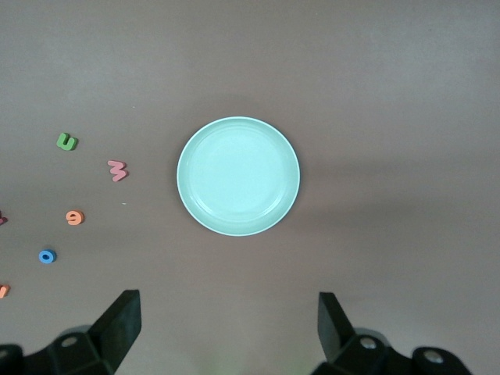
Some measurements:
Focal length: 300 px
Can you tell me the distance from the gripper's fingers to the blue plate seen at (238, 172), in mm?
355

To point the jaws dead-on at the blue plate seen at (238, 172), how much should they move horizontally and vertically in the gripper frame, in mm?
left: 8 and up: 47

